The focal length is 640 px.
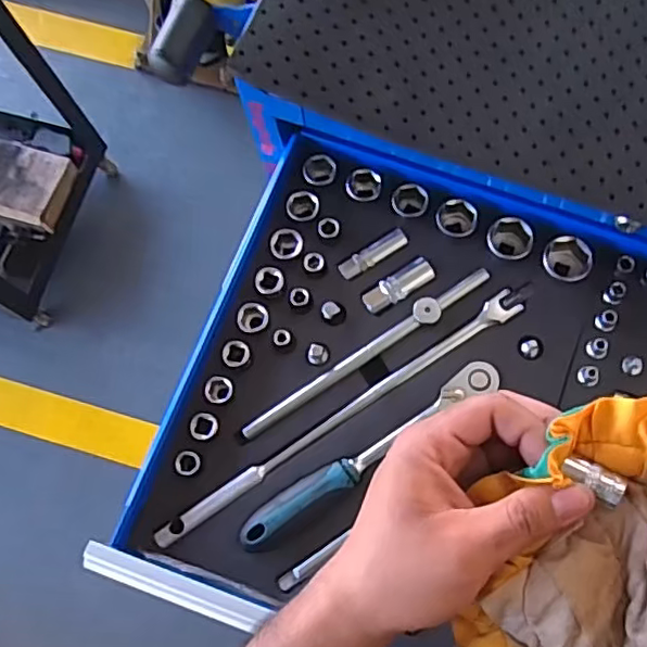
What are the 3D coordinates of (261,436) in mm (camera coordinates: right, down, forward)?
(-50, 96, 530)

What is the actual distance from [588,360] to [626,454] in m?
0.271

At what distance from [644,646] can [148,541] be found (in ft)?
1.243

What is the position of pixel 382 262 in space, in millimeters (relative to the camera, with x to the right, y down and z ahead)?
(54, -52, 573)

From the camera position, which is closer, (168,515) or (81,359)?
(168,515)

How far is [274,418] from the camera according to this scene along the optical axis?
0.532m

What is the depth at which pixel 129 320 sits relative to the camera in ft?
5.650

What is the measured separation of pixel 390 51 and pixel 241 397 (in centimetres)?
30.7

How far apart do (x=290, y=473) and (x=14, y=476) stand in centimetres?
127.3

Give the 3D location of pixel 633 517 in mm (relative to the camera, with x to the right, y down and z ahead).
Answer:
(140, 87, 267)

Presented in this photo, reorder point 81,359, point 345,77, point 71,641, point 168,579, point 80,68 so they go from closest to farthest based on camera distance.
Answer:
point 168,579, point 345,77, point 71,641, point 81,359, point 80,68

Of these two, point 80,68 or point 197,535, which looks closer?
point 197,535

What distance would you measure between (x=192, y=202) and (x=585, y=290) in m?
1.433

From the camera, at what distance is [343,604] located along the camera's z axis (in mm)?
276

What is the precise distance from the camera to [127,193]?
1762mm

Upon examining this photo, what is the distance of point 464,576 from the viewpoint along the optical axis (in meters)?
0.254

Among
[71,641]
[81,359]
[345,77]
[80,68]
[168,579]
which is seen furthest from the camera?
[80,68]

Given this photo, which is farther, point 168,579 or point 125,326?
point 125,326

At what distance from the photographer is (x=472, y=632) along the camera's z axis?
0.975ft

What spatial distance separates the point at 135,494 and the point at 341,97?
353mm

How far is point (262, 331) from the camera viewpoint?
551 millimetres

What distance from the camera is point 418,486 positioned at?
274mm

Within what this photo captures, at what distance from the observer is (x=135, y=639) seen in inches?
54.82
